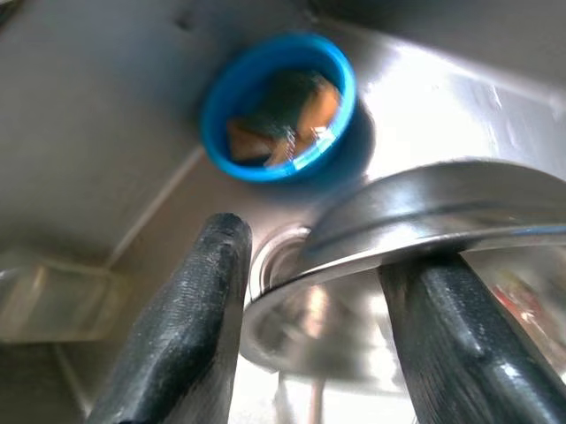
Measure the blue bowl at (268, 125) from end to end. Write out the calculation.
Physical size ≈ 15.4 cm
Endpoints: (239, 178), (319, 36)
Size in the image = √((319 - 239)² + (178 - 36)²) = 163 px
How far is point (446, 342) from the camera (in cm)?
6.1
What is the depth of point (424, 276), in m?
0.07
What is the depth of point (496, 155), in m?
0.29
